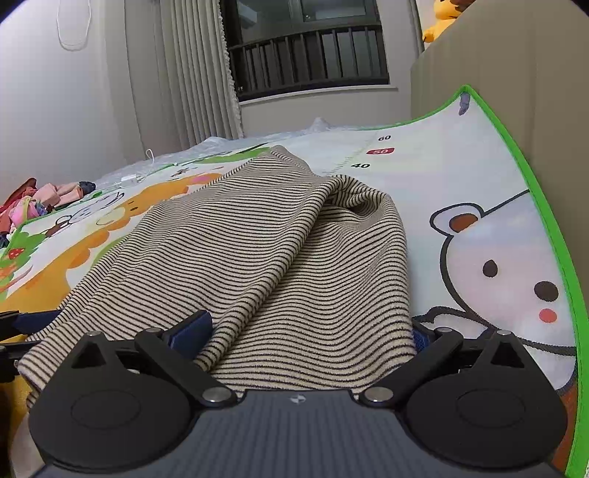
Tell me how far into the scene the spot at [122, 74] sits, measured from the camera. 1.51 metres
Does the spot at [490, 249] appear closer to the camera than the spot at [277, 71] in this picture? Yes
So which is further, the spot at [529, 237] or the spot at [159, 162]? The spot at [159, 162]
Depth of the spot at [257, 64] from the viewer? 1.98 metres
